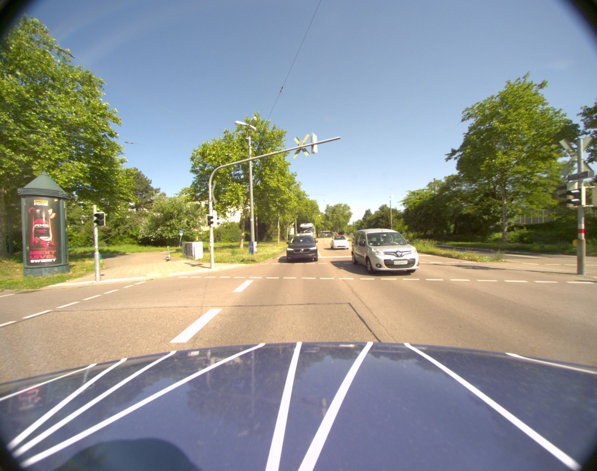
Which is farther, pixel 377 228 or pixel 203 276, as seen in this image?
pixel 377 228

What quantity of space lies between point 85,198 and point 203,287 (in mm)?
16585

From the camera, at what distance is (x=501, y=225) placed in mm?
22839

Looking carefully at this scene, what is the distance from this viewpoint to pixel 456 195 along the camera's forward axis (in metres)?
25.7

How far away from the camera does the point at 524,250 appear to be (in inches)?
630

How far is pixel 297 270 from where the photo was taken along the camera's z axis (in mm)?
10440

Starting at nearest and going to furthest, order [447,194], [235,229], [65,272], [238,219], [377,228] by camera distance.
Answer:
[65,272], [447,194], [235,229], [238,219], [377,228]

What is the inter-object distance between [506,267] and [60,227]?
21.7 metres

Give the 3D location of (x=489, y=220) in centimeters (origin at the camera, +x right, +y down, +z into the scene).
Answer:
(2136, -196, 2362)

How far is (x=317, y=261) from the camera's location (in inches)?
543

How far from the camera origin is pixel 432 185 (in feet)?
113

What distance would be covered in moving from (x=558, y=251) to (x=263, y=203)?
1061 inches

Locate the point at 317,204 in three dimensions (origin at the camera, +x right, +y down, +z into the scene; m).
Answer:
(4.42, -8.08, 50.87)

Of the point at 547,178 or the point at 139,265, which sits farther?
the point at 547,178

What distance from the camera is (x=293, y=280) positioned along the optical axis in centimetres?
808

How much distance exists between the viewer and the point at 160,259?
62.1 feet

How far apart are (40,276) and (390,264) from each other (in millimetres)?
16451

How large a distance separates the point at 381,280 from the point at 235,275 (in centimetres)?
625

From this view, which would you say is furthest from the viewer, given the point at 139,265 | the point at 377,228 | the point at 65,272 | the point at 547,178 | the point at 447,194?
the point at 377,228

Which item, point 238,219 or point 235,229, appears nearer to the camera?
point 235,229

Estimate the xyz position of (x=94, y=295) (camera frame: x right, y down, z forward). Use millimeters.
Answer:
(-6986, 1956, 7147)

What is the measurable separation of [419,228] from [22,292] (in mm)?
38089

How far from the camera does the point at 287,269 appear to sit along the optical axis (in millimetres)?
10941
